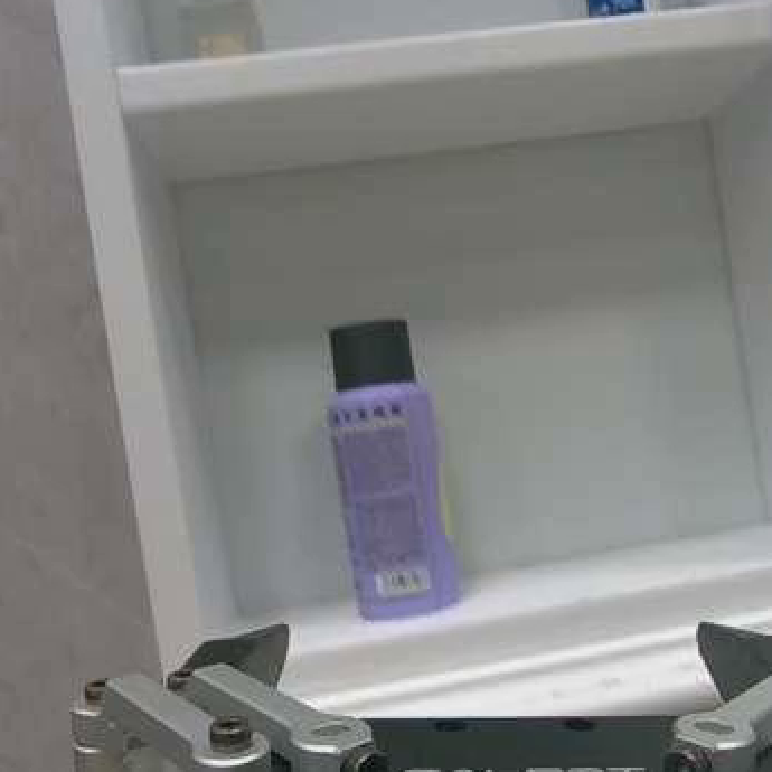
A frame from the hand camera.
1. Give me the longest visible dimension of the purple bottle. Give it in mm.
approximately 120 millimeters
2. Give your best guess for how wide the purple bottle is. Give it in mm.
approximately 41 millimeters
3. In this picture, how far from the camera is the purple bottle (mm)?
approximately 358 millimeters
4. Is the breadth of the black cap smaller than 59 millimeters?
yep
